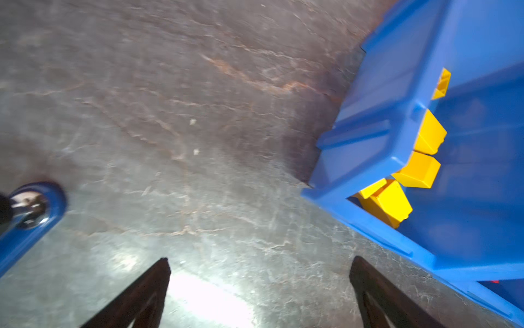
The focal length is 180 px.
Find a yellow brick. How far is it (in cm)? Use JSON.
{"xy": [386, 205], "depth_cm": 19.4}
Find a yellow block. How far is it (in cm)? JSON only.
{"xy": [417, 175], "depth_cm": 20.9}
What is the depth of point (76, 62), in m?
0.17
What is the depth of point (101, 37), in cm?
17.5
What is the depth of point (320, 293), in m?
0.21
